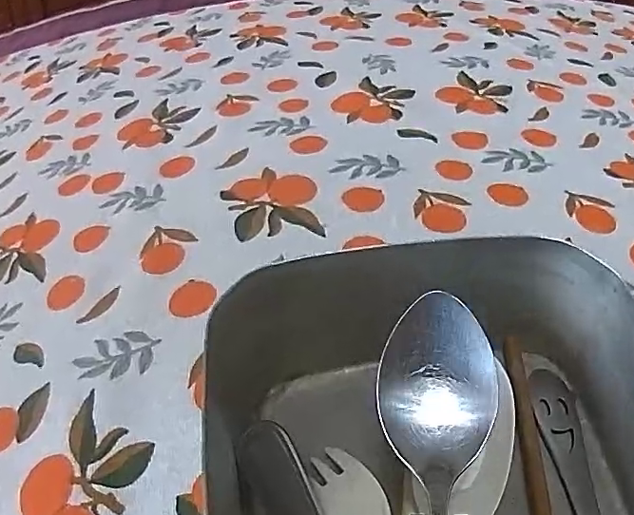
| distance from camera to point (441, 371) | 13.3 centimetres |
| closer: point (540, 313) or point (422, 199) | Point (540, 313) |
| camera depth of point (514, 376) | 19.2 centimetres |
